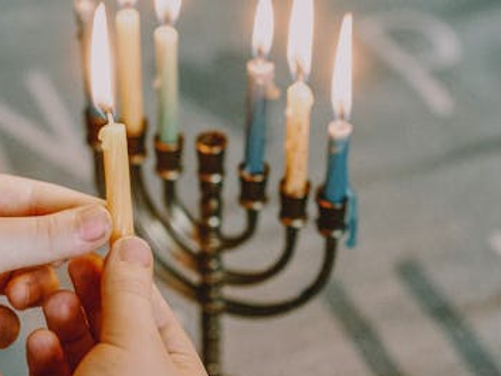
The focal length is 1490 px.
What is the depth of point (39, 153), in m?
0.868
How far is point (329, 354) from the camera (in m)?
0.735
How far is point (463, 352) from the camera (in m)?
0.730
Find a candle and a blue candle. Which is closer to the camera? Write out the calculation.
Candle: pixel (109, 131), depth ≈ 50.2 cm
Blue candle: pixel (339, 119), depth ≈ 56.0 cm
Depths: 50.2 < 56.0
Closer: candle
